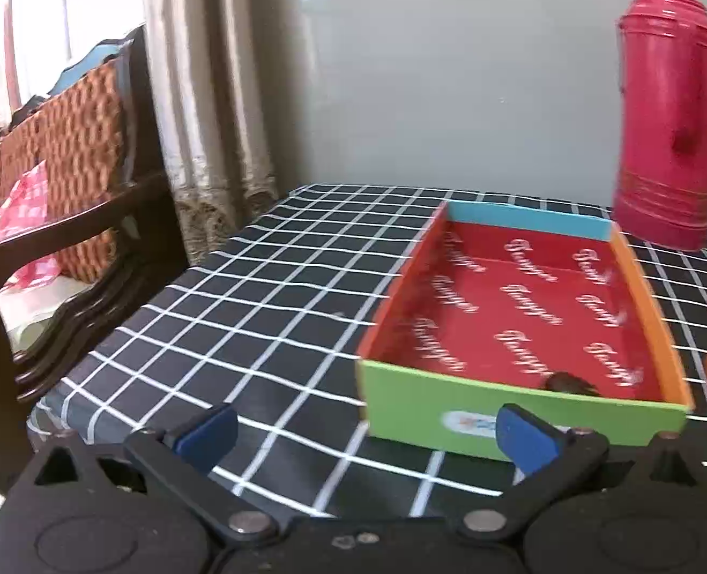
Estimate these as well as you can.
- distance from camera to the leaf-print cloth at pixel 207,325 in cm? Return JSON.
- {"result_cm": null}
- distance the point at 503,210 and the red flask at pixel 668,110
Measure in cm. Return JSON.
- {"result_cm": 24.1}
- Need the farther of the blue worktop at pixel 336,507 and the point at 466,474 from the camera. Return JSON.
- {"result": null}
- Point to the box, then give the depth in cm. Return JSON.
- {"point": [450, 396], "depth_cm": 17.0}
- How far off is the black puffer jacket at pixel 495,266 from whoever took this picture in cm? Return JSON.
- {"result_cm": null}
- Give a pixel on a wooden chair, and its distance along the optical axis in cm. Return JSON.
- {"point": [57, 228], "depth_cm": 48.0}
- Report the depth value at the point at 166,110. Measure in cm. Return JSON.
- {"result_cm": 56.6}
